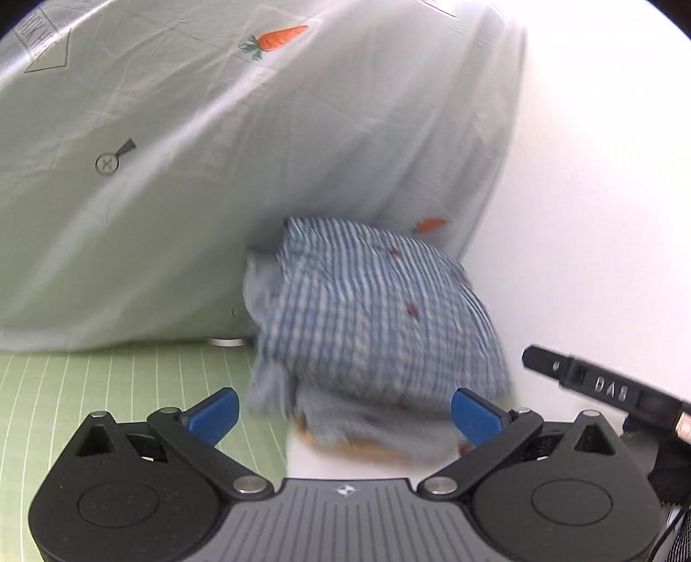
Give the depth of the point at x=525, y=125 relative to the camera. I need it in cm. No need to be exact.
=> 35 centimetres
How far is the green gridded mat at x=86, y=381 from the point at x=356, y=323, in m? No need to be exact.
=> 0.37 metres
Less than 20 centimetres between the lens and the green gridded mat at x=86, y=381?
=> no
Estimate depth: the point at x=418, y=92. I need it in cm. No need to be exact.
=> 31 centimetres
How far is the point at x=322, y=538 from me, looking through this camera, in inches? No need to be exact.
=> 2 inches
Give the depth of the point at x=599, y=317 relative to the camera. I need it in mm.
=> 247 millimetres
